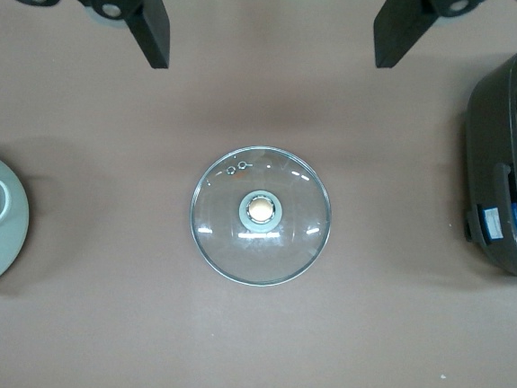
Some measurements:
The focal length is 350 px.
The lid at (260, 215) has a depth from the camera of 58.0 centimeters.
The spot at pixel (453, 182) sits 61.7 centimeters from the camera.
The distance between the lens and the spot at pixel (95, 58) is 63.9 centimeters.
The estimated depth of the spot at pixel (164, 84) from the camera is 63.4 centimeters.
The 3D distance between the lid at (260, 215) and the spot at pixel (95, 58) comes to 42.6 centimeters.
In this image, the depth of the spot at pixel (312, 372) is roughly 56.0 centimeters.
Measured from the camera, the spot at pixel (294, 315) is 57.4 centimeters away.
